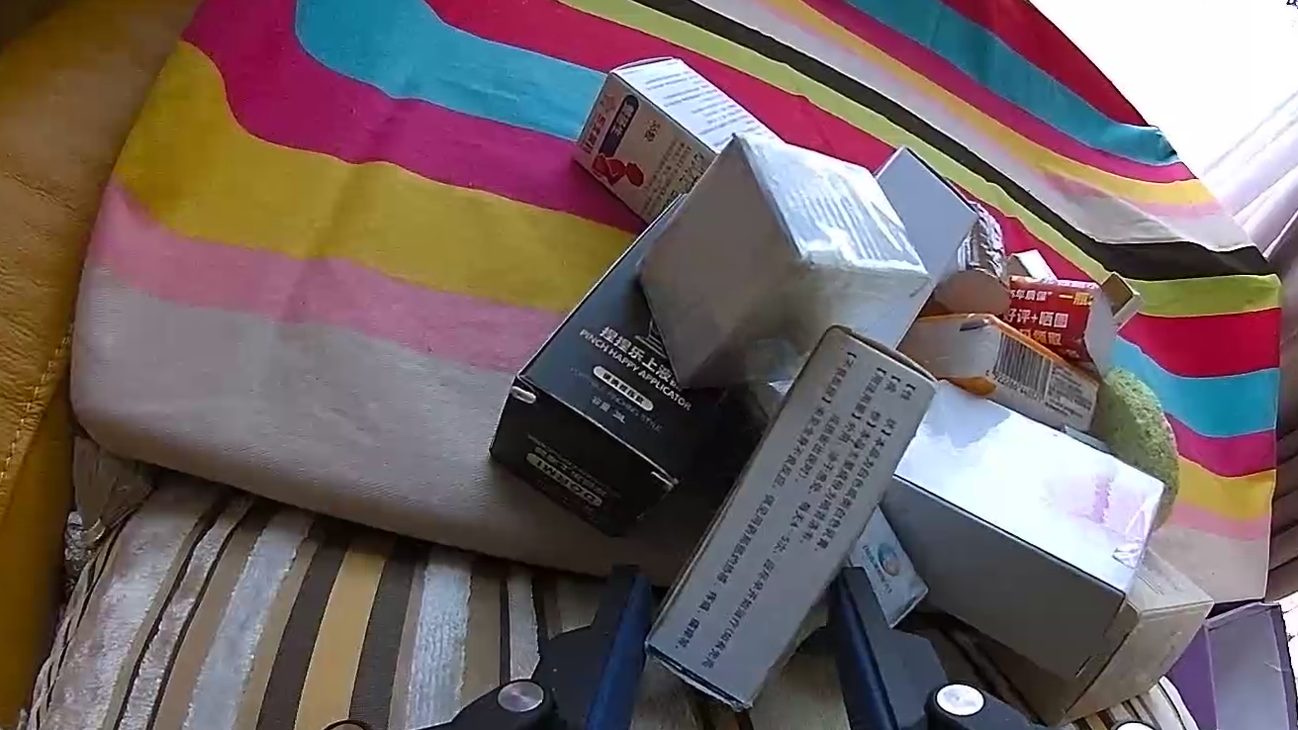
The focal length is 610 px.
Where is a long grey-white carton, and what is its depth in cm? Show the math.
Position in the image: (797, 510)
Endpoints: (694, 687), (890, 350)
Span in the image = sqrt((890 - 694)^2 + (687 - 350)^2) = 390 px
Actual span ≈ 7.3 cm
Depth = focal length * actual span / span in the image = 610 * 7.3 / 390 = 11.4 cm
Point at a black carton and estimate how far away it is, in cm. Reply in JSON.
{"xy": [600, 421], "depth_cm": 11.5}
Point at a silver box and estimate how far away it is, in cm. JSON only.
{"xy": [1025, 510], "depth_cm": 14.0}
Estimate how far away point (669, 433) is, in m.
0.12
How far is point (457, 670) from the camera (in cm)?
10.6
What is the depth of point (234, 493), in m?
0.12
